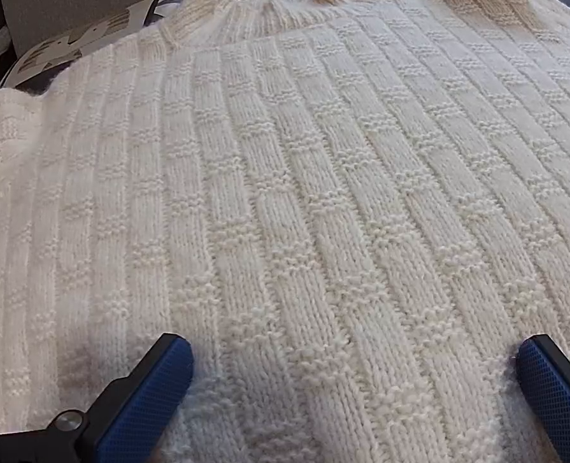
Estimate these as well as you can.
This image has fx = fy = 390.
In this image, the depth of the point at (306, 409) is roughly 3.9 in.
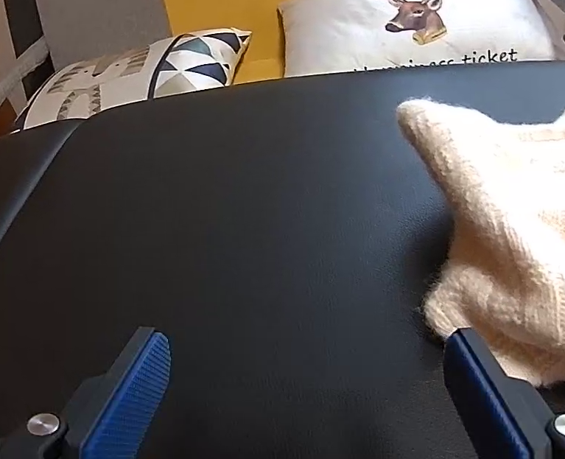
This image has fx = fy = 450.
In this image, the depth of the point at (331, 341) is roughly 10.0 in.
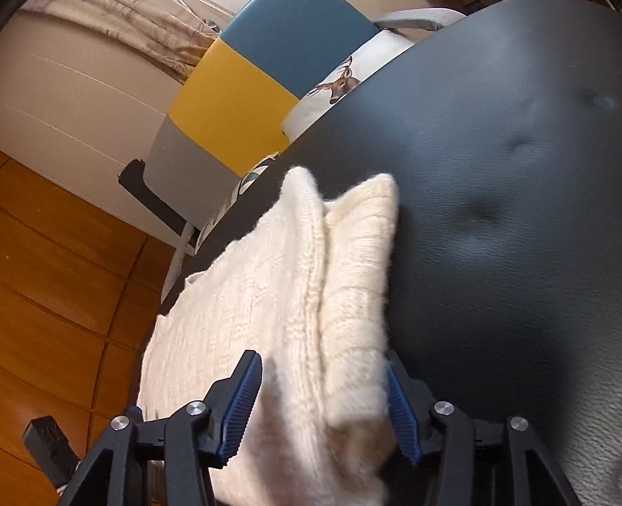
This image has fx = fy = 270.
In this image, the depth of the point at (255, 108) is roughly 33.0 in.
